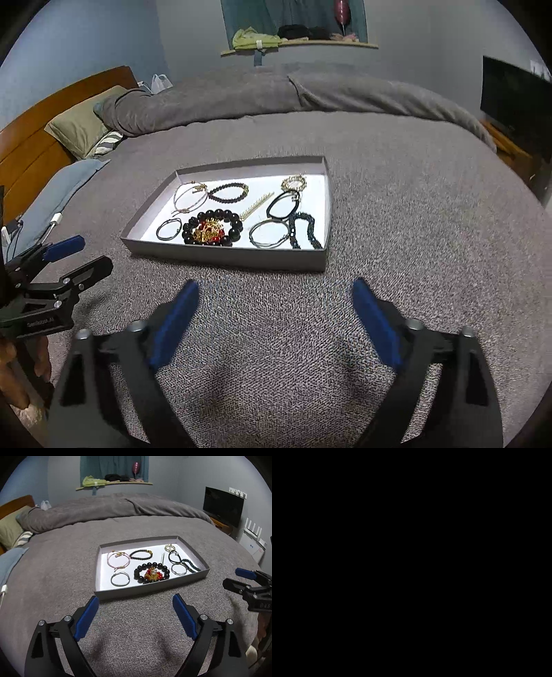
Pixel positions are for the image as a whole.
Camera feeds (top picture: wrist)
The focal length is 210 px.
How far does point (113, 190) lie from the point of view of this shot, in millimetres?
465 millimetres.

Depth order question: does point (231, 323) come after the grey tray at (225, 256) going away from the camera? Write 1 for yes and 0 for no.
0

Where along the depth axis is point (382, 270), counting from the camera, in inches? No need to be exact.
8 inches.

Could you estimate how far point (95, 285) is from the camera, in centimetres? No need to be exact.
24 centimetres.

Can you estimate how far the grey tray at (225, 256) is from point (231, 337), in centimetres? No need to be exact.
9 centimetres.

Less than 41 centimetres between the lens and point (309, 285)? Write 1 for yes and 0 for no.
1

